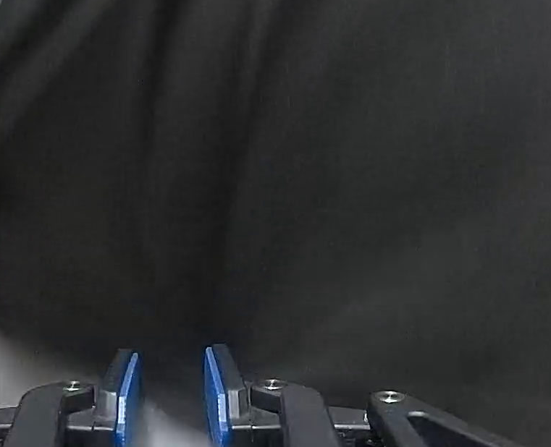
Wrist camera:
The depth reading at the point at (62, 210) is 18.4 cm.
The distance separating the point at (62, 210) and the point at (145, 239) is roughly 3.5 cm.
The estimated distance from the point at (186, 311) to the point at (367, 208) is 6.6 cm.
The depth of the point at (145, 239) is 17.7 cm.
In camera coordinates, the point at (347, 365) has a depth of 16.0 cm.
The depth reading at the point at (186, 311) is 17.1 cm.
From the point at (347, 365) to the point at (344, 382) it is 0.5 cm.
